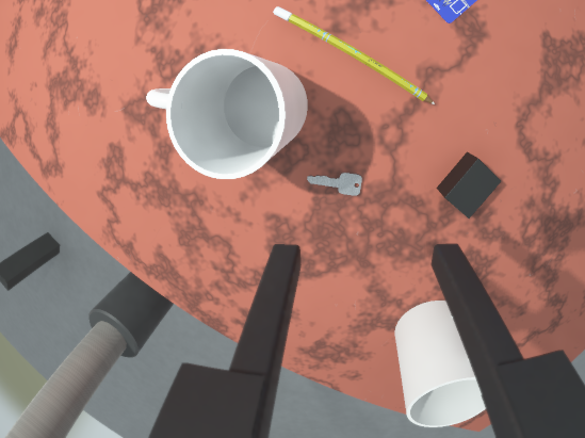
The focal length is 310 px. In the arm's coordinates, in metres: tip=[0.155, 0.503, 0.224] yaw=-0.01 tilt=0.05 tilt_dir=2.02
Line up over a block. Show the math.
Block: pixel (468, 184)
Going straight down, the gripper lands at: (358, 167)
Offset right in the picture ≈ 0.085 m
Offset up in the picture ≈ -0.005 m
Picture right, in the arm's axes = (cos(yaw), sin(yaw)) = (cos(-0.01), sin(-0.01)) = (1.000, -0.010)
Picture up, in the arm's axes = (-sin(yaw), cos(yaw)) = (0.010, 1.000)
Move = offset right × picture right + offset up × picture up = 0.085 × (1.000, -0.010) + (-0.005) × (0.010, 1.000) = (0.085, -0.006) m
Goal = tip + move = (0.155, 0.503) + (0.085, -0.006) = (0.240, 0.497) m
Distance to move = √(0.085² + (-0.006)²) = 0.085 m
Already lined up (within 0.02 m)? 0.085 ≥ 0.02, so no
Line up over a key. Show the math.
Key: pixel (340, 182)
Going straight down, the gripper lands at: (358, 167)
Offset right in the picture ≈ -0.015 m
Offset up in the picture ≈ -0.012 m
Picture right, in the arm's axes = (cos(yaw), sin(yaw)) = (cos(-0.01), sin(-0.01)) = (1.000, -0.010)
Picture up, in the arm's axes = (-sin(yaw), cos(yaw)) = (0.010, 1.000)
Move = offset right × picture right + offset up × picture up = -0.015 × (1.000, -0.010) + (-0.012) × (0.010, 1.000) = (-0.015, -0.012) m
Goal = tip + move = (0.155, 0.503) + (-0.015, -0.012) = (0.140, 0.491) m
Distance to move = √((-0.015)² + (-0.012)²) = 0.019 m
Already lined up (within 0.02 m)? 0.019 < 0.02, so yes
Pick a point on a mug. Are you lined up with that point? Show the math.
Mug: pixel (231, 112)
Going straight down, the gripper lands at: (358, 167)
Offset right in the picture ≈ -0.104 m
Offset up in the picture ≈ 0.046 m
Picture right, in the arm's axes = (cos(yaw), sin(yaw)) = (cos(-0.01), sin(-0.01)) = (1.000, -0.010)
Picture up, in the arm's axes = (-sin(yaw), cos(yaw)) = (0.010, 1.000)
Move = offset right × picture right + offset up × picture up = -0.104 × (1.000, -0.010) + 0.046 × (0.010, 1.000) = (-0.104, 0.047) m
Goal = tip + move = (0.155, 0.503) + (-0.104, 0.047) = (0.051, 0.550) m
Distance to move = √((-0.104)² + 0.047²) = 0.114 m
Lined up (within 0.02 m)? 0.114 ≥ 0.02, so no
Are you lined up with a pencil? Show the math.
Pencil: pixel (353, 52)
Going straight down, the gripper lands at: (358, 167)
Offset right in the picture ≈ -0.006 m
Offset up in the picture ≈ 0.092 m
Picture right, in the arm's axes = (cos(yaw), sin(yaw)) = (cos(-0.01), sin(-0.01)) = (1.000, -0.010)
Picture up, in the arm's axes = (-sin(yaw), cos(yaw)) = (0.010, 1.000)
Move = offset right × picture right + offset up × picture up = -0.006 × (1.000, -0.010) + 0.092 × (0.010, 1.000) = (-0.005, 0.092) m
Goal = tip + move = (0.155, 0.503) + (-0.005, 0.092) = (0.150, 0.595) m
Distance to move = √((-0.005)² + 0.092²) = 0.092 m
Lined up (within 0.02 m)? 0.092 ≥ 0.02, so no
